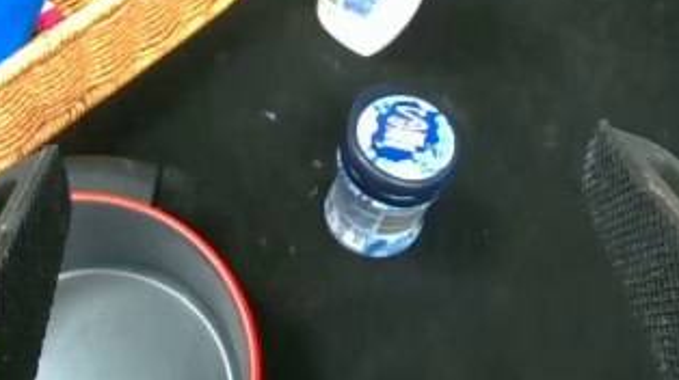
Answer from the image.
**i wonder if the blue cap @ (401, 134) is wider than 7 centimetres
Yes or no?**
No

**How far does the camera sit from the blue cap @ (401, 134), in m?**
0.284

